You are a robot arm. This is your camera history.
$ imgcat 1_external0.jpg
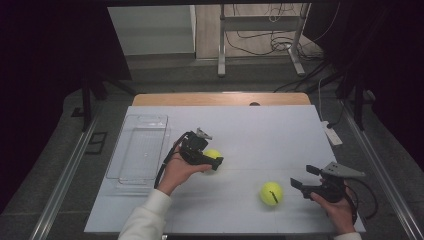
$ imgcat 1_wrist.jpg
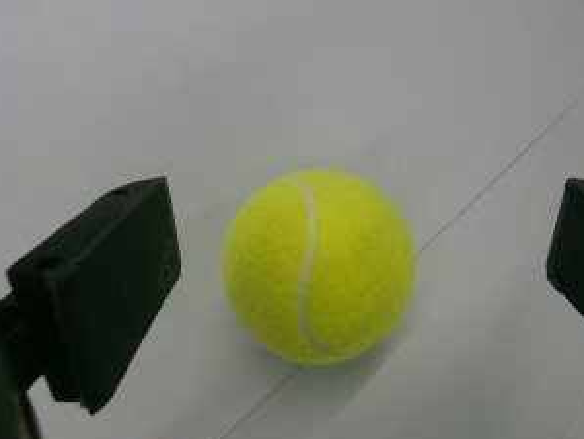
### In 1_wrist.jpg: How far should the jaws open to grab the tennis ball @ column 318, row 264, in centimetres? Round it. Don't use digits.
six centimetres

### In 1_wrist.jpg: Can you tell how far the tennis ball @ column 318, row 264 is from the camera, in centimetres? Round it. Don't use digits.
twelve centimetres

